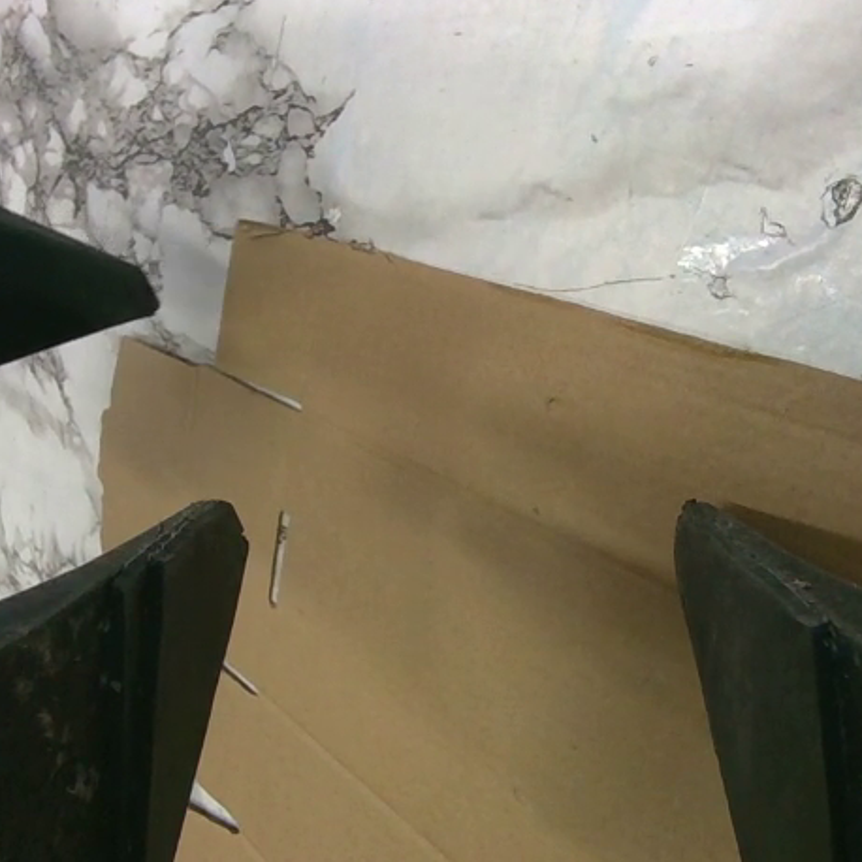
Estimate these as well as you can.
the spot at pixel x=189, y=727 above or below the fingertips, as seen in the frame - below
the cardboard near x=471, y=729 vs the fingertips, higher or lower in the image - lower
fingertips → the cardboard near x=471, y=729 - 0.069 metres
